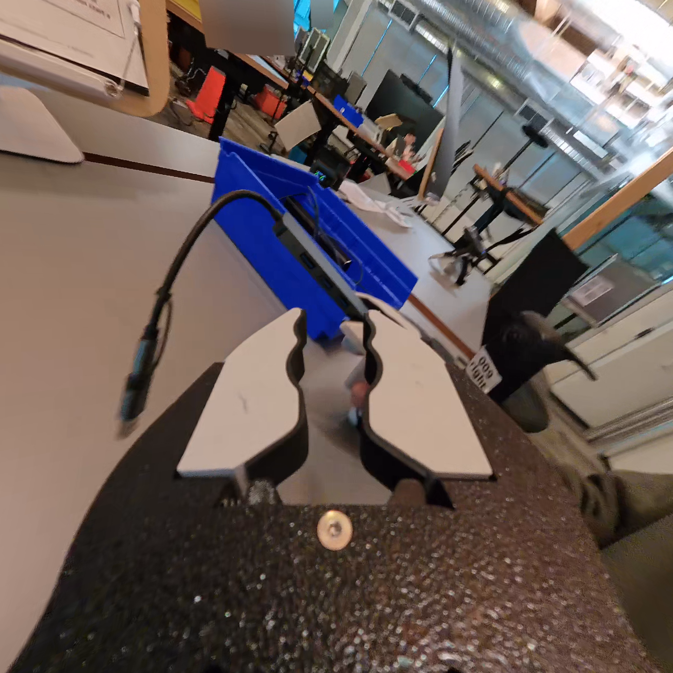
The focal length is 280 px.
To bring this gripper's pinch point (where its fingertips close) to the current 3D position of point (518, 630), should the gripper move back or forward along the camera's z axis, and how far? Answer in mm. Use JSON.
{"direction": "back", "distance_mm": 104}

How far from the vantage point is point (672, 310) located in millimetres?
3119

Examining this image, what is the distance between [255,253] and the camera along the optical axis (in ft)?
1.277

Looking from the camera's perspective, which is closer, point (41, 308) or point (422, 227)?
point (41, 308)

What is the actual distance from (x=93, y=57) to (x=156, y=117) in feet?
9.020

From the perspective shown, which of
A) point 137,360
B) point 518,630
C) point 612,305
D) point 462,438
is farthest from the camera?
point 612,305

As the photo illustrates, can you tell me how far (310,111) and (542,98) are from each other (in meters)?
4.078

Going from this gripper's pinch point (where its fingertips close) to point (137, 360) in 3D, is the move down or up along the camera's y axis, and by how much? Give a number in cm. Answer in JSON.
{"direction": "down", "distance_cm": 2.2}

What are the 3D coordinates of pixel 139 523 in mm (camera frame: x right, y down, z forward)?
(-37, 35, 53)

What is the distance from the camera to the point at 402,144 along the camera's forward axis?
4.309 meters

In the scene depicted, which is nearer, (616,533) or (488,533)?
(488,533)

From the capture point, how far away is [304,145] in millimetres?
3410

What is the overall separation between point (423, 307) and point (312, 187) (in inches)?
14.72

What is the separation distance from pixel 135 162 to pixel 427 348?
0.512 m

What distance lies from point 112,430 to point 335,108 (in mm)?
3502

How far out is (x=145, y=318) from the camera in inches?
10.02

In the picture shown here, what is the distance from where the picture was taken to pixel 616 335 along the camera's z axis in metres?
3.372

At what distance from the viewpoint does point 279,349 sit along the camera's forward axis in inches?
3.90

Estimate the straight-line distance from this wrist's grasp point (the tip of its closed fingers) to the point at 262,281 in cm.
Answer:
27.8

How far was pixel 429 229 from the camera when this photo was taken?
1627mm

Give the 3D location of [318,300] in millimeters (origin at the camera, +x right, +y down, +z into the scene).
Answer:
(-22, -44, 342)

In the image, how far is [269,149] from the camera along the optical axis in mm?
3411

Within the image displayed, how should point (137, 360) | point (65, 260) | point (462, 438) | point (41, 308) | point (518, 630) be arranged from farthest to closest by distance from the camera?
1. point (65, 260)
2. point (41, 308)
3. point (137, 360)
4. point (462, 438)
5. point (518, 630)

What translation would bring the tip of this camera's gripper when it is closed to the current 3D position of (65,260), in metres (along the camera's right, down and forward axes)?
(-0.237, -0.056, 0.104)

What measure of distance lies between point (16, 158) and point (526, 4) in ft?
21.551

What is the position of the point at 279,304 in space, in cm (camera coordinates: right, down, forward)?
(-7.7, -4.4, 38.1)

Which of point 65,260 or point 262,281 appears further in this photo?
point 262,281
